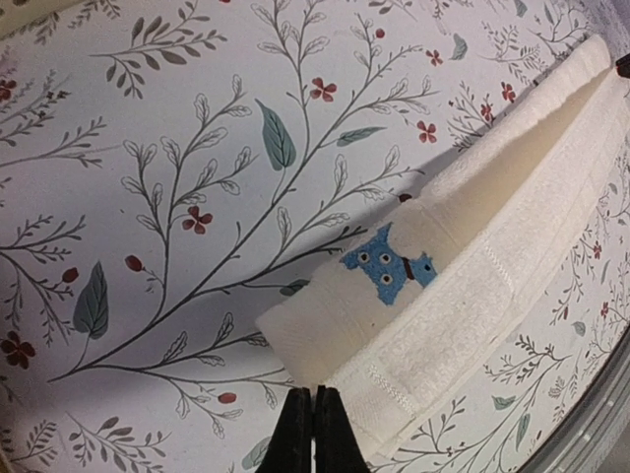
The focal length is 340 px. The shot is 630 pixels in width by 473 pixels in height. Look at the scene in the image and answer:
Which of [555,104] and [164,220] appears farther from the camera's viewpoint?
[555,104]

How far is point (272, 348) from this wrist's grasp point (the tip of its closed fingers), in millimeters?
52

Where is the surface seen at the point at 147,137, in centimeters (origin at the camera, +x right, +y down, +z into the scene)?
(-7.2, -4.1, 13.1)

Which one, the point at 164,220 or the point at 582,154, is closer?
the point at 164,220

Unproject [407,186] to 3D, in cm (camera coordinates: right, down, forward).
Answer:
(4.9, -2.3, 16.6)

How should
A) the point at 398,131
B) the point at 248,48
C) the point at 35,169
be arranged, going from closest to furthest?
the point at 35,169 → the point at 248,48 → the point at 398,131

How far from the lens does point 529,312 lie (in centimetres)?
19.2

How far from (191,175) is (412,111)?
120mm

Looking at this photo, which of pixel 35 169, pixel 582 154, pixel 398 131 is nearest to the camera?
pixel 35 169

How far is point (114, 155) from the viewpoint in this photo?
12.6cm

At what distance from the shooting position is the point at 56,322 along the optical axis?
11.4 centimetres

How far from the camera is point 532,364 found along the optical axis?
0.192m

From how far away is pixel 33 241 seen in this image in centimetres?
11.3

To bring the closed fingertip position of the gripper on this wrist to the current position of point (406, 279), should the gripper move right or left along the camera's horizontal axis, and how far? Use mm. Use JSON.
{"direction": "right", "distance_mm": 44}

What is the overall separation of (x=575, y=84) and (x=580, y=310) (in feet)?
0.670

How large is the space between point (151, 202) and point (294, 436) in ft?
0.353

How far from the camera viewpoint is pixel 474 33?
19.4 centimetres

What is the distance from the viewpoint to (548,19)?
0.776ft

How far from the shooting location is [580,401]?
8.57 inches

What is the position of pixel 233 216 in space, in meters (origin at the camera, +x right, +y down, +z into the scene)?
(-0.033, -0.007, 0.141)

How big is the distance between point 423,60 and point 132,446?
260 mm

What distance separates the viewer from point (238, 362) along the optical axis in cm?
13.7

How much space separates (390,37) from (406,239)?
0.388 feet

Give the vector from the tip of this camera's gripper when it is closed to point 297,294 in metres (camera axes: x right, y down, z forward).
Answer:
(-0.007, -0.024, 0.053)

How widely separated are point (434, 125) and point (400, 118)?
2.3 centimetres

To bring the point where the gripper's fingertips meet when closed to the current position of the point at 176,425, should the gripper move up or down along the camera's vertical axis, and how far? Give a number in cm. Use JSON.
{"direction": "down", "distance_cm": 3.6}
